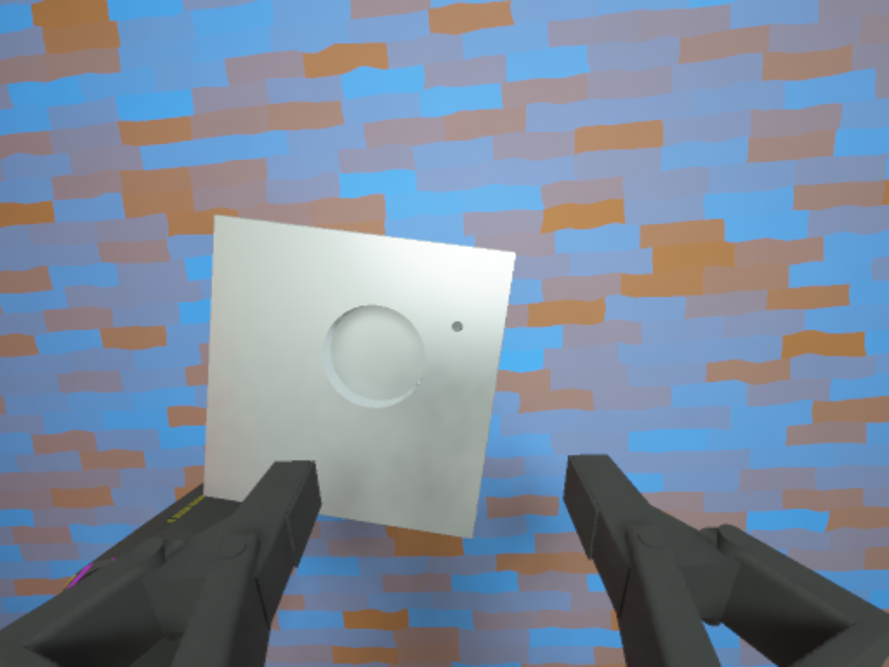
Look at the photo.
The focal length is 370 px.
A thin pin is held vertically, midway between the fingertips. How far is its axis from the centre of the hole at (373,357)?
Approx. 3.8cm

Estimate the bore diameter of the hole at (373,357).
Approx. 4.4cm

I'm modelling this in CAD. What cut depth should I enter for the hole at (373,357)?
Approx. 1.0cm

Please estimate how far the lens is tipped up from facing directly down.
Approx. 9°

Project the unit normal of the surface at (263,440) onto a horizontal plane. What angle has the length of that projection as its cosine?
Approx. 90°

